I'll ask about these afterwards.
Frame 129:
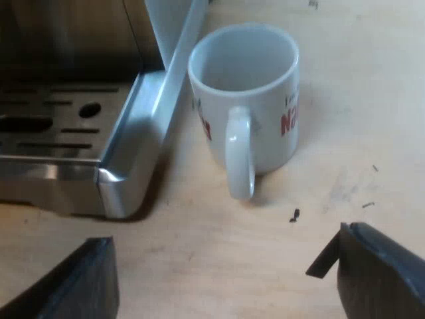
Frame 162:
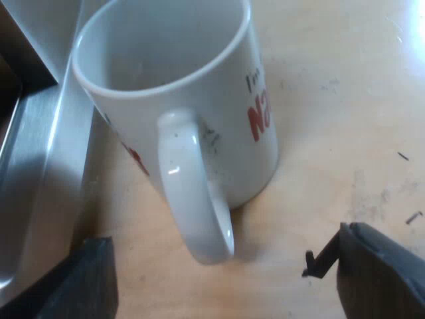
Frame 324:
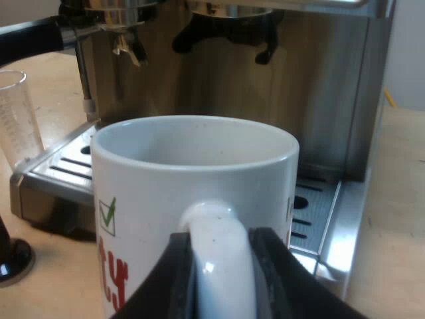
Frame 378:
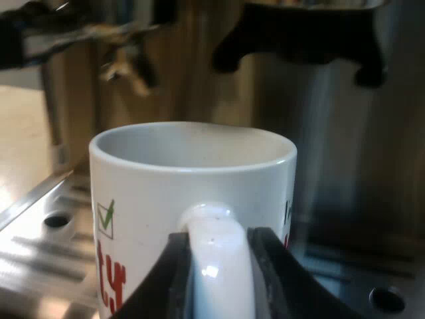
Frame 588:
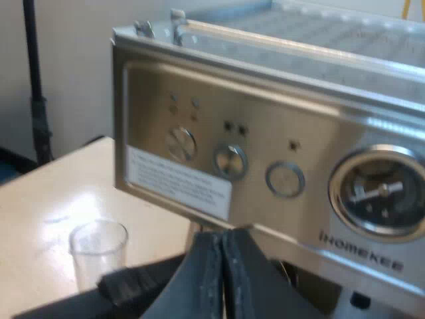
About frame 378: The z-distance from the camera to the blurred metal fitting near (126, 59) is 22.2 cm.
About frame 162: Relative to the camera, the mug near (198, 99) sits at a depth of 16.0 cm.
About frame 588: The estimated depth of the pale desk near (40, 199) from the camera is 60.1 cm.
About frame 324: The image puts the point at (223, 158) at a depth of 19.5 cm.
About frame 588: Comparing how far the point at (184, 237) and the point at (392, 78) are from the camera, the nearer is the point at (392, 78).
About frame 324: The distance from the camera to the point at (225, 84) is 38.6 cm.
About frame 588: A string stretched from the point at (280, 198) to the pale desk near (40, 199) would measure 49.5 cm.
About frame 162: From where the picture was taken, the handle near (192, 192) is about 14.7 cm away.
